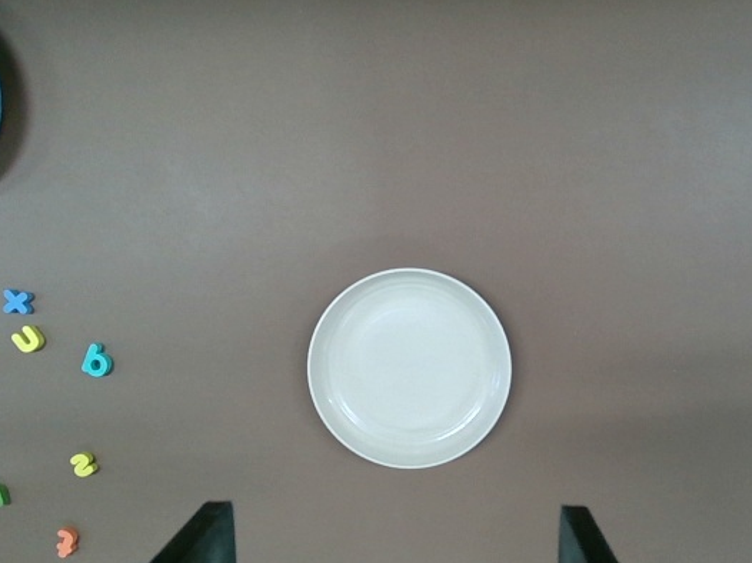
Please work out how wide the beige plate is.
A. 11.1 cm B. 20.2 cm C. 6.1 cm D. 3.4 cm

B.

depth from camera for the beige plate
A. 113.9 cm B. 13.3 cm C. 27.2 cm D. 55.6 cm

D.

